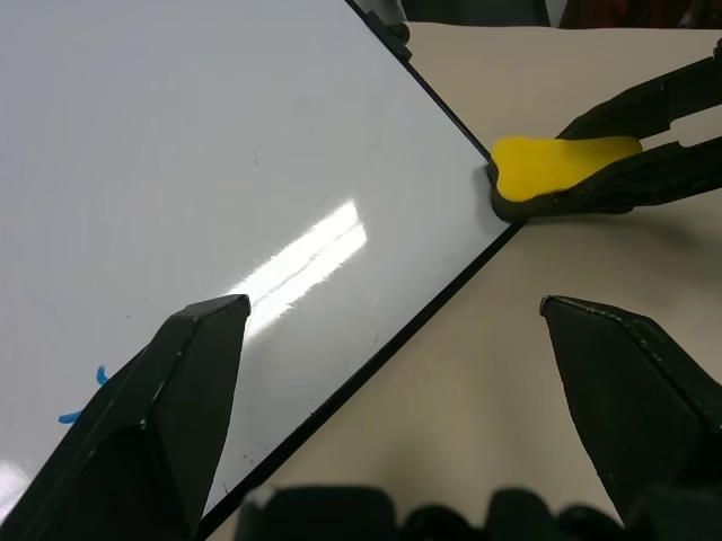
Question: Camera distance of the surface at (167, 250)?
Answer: 150 mm

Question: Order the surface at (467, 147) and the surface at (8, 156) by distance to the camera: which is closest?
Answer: the surface at (8, 156)

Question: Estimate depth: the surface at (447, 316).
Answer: 193 mm

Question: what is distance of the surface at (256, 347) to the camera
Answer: 151 mm

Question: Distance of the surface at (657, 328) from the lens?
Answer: 74 mm

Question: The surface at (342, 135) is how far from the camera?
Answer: 200 mm

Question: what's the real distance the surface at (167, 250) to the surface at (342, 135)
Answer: 93 mm

